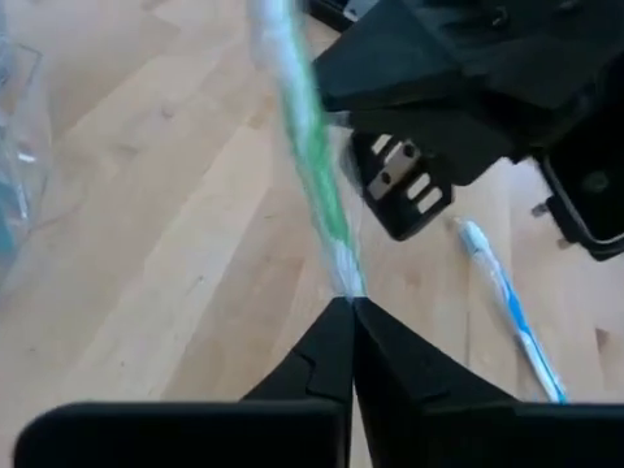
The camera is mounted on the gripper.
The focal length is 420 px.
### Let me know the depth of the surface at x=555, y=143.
I'd say 16cm.

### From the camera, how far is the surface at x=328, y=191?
Looks like 11cm.

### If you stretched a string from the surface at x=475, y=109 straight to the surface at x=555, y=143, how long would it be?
About 5cm.

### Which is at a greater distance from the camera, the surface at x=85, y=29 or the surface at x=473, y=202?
The surface at x=473, y=202 is more distant.

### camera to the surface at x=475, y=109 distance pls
13cm, roughly.

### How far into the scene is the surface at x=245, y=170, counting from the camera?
Maybe 33cm.

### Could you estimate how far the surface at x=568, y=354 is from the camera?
The camera is 36cm from the surface at x=568, y=354.

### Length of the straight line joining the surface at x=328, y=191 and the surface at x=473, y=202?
roughly 35cm

